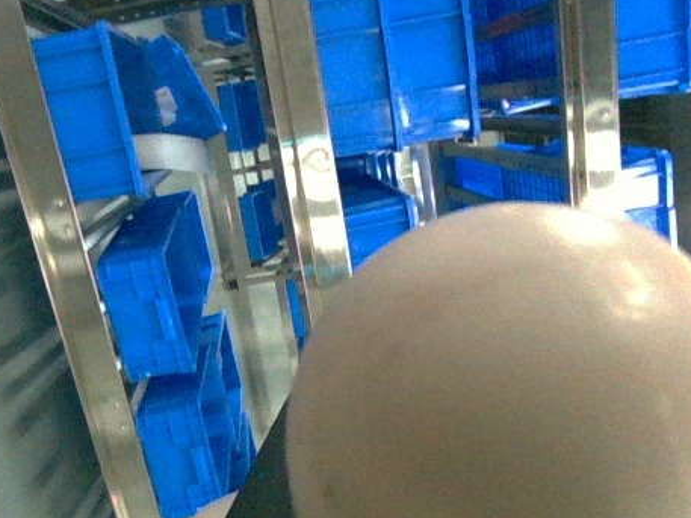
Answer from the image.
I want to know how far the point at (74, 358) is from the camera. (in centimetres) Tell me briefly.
The point at (74, 358) has a depth from the camera of 127.3 centimetres.

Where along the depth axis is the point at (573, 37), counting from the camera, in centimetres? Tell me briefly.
The point at (573, 37) sits 117.5 centimetres from the camera.

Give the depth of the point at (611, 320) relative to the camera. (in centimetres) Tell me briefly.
From where the picture was taken, the point at (611, 320) is about 6.6 centimetres away.

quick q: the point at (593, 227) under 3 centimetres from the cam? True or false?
False.

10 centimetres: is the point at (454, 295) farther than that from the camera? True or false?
False.

